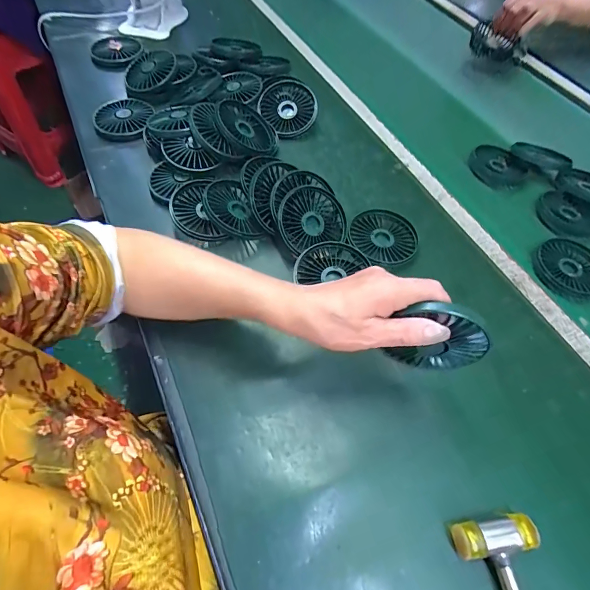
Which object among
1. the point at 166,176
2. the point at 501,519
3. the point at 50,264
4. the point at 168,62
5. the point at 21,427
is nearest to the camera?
the point at 21,427

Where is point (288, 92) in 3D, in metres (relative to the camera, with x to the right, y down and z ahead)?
(-0.010, -0.316, 0.562)

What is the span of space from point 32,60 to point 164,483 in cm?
126.5

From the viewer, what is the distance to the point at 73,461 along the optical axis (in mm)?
209

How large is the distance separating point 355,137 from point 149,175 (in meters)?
0.32

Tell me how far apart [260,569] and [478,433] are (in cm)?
22.2

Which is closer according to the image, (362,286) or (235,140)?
(362,286)

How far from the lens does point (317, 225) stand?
42.8 cm

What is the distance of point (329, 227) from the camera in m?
0.44

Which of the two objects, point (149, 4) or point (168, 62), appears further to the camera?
point (149, 4)

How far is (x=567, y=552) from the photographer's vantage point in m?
0.30

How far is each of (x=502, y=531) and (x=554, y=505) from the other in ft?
0.22

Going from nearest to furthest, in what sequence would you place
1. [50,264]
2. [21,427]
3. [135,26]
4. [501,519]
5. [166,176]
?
1. [21,427]
2. [50,264]
3. [501,519]
4. [166,176]
5. [135,26]

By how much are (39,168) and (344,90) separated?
3.757 ft

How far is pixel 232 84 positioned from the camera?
55.5 cm

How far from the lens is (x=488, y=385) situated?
359 mm

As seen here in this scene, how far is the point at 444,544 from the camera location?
28.9 cm

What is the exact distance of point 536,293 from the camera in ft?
1.40

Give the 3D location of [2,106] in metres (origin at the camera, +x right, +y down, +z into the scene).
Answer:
(-0.852, -0.550, 1.047)

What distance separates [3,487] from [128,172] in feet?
1.35

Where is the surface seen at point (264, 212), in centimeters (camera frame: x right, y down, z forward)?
(-3.5, -9.7, 42.1)

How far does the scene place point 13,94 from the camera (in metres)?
1.02

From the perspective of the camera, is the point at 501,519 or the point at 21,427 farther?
the point at 501,519
